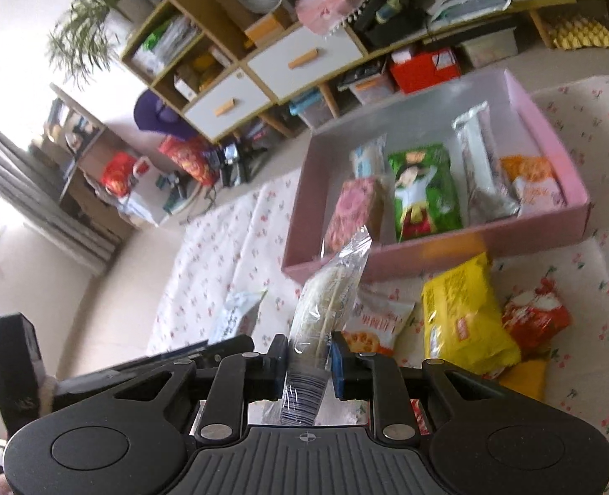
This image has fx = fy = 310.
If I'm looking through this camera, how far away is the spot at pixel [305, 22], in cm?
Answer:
Somewhere near 77.2 cm.
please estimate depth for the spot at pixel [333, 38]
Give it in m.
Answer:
The spot at pixel [333, 38] sits about 0.808 m away.
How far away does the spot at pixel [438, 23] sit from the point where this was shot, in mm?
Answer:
Roughly 679 mm.
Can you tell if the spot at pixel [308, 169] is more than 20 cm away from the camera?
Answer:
Yes
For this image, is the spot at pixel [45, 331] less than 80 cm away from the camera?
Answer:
No
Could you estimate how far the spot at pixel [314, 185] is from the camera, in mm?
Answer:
Estimated at 328 mm.
